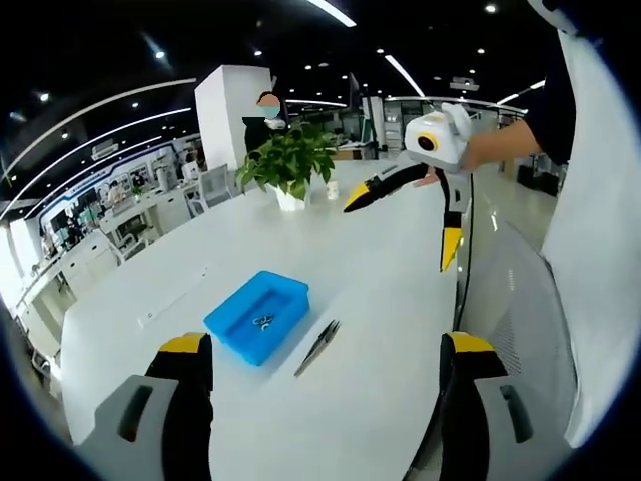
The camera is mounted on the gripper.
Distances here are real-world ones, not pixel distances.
**Based on this photo, what's the distance between the spot at <257, 216> and the spot at <406, 233>?**
58.2 cm

**Work out how far the spot at <294, 313> is from the camera's viewpoint.**
34.0 cm

**Need depth of the spot at <343, 375> from the camera.**
25.3 cm

